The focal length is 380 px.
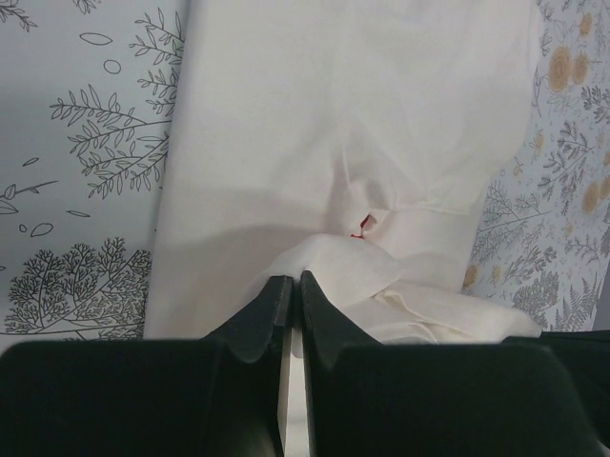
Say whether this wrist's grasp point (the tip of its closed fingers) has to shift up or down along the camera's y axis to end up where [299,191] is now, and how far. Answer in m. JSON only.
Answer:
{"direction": "up", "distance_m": 0.040}

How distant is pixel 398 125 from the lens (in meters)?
0.23

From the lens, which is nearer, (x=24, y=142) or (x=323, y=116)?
(x=24, y=142)

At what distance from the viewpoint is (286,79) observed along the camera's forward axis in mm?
186

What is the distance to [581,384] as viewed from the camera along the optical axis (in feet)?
0.73

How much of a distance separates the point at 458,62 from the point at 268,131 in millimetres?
152

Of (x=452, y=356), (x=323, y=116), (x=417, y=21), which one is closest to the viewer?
(x=452, y=356)

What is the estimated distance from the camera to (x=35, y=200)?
0.494 feet

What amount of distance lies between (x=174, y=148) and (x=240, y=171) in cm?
3.3

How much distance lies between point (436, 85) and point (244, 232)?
0.523 ft

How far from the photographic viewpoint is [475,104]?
26.5cm

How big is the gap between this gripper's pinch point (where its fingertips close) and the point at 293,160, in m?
0.07

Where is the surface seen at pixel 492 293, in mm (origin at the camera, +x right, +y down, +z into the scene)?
(190, 60, 362)

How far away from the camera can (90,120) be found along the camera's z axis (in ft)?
0.51

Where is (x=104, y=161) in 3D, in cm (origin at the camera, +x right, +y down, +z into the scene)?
(-8.4, -3.1, 16.1)

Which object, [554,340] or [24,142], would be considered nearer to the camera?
[24,142]

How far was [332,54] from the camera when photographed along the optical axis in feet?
0.64

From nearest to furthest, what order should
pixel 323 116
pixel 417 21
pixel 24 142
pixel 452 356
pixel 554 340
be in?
pixel 452 356 < pixel 24 142 < pixel 323 116 < pixel 417 21 < pixel 554 340

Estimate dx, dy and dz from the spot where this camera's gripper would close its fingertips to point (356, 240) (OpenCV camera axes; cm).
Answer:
(3.2, -1.4, 4.1)

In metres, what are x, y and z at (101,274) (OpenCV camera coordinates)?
(-0.090, 0.020, 0.170)

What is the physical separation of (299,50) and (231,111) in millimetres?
48

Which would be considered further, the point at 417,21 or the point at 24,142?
the point at 417,21

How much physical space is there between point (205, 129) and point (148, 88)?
0.098 feet

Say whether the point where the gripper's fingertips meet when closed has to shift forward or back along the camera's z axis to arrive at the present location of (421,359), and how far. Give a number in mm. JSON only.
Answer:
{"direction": "back", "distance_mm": 116}

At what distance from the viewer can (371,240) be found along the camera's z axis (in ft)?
0.79

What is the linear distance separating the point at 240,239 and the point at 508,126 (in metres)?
0.23

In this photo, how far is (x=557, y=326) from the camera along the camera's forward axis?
0.47m
